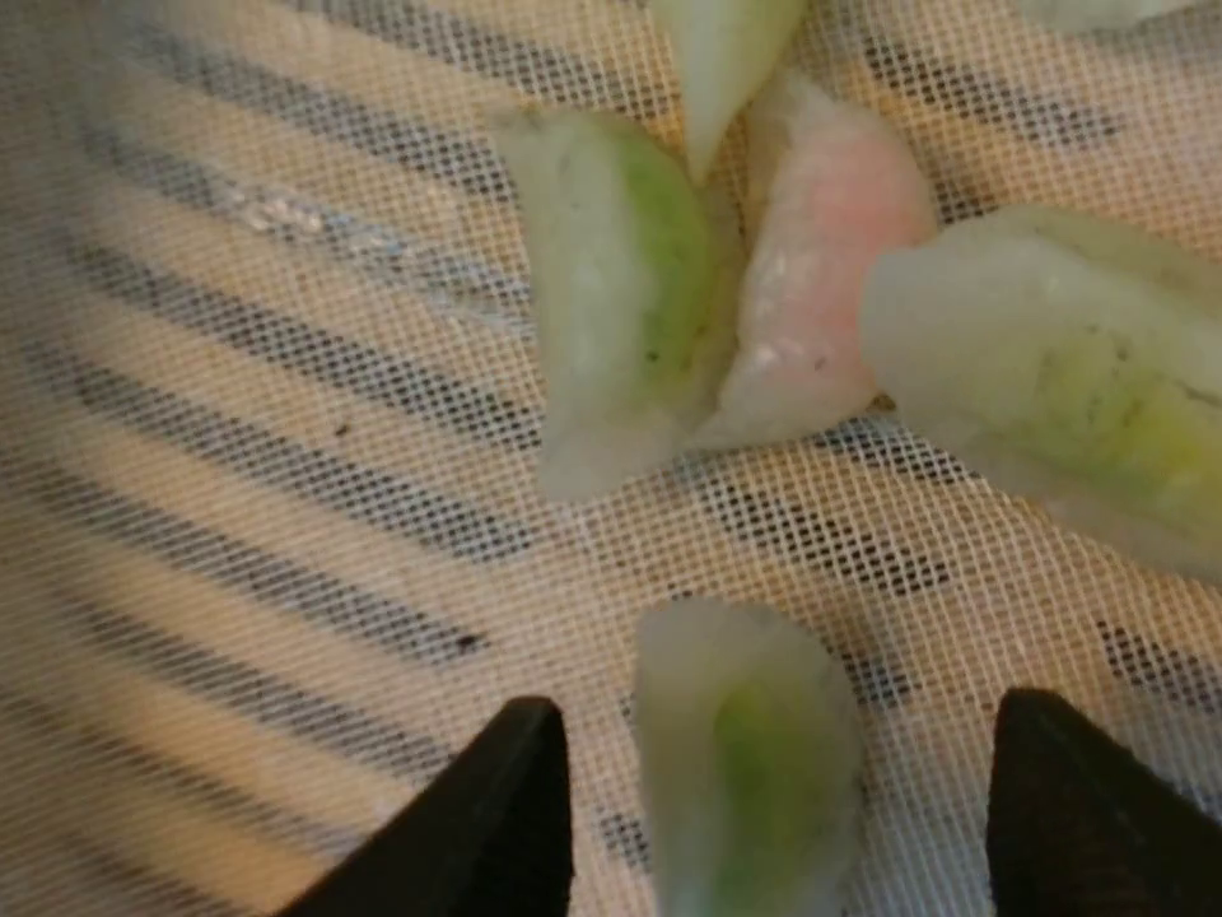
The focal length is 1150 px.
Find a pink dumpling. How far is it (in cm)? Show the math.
Position in the image: (828, 280)
Endpoints: (801, 436), (855, 105)
Span in pixels = sqrt((855 - 801)^2 + (436 - 105)^2) = 335 px
Real span ≈ 3.6 cm
Depth = focal length * real span / span in pixels = 1150 * 3.6 / 335 = 12.4 cm
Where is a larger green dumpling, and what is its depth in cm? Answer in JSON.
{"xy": [1147, 420], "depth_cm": 11.8}
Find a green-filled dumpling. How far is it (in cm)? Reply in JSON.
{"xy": [744, 752], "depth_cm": 12.7}
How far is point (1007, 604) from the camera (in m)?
0.132
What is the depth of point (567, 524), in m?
0.138
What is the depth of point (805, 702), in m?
0.130
